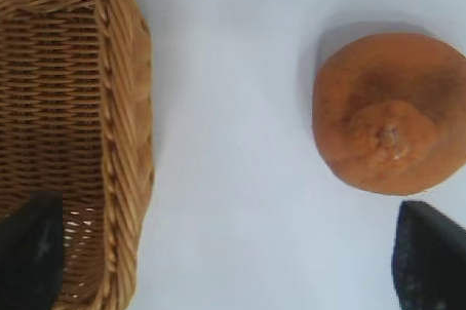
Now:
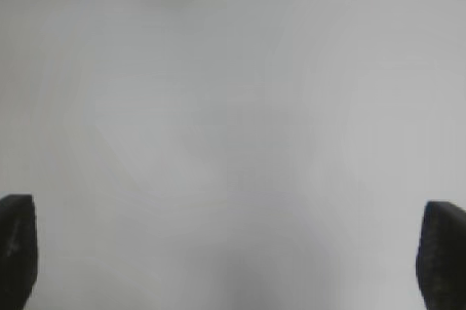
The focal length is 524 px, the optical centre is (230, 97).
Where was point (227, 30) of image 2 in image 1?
[435, 198]
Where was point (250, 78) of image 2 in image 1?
hidden
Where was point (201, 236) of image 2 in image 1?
out of view
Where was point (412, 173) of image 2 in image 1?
out of view
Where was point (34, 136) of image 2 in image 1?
[220, 262]
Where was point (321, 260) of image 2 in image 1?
out of view
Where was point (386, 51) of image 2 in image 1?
out of view
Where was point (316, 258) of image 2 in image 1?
out of view
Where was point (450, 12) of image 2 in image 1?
out of view
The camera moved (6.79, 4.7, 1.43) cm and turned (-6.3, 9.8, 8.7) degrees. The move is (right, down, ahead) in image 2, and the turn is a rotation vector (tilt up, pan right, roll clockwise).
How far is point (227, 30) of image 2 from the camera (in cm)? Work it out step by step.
In image 1: (435, 198)
Lens distortion: small
Corrected for the turn = (435, 198) rotated by (6.3, -9.8, -8.7) degrees = (343, 112)
Shift in x = 343 - 227 = 116 px
Pixels from centre = 343 - 230 = 113 px
Depth = (focal length * move right - pixels from centre * move ahead) / shift = (524 * 6.79 - 113 * 1.43) / 116 = (3557.96 - 161.59) / 116 = 3396.37 / 116 = 29.3 cm
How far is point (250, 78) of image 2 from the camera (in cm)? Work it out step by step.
In image 1: hidden, so can't triangulate
Estimated depth: about 30.3 cm
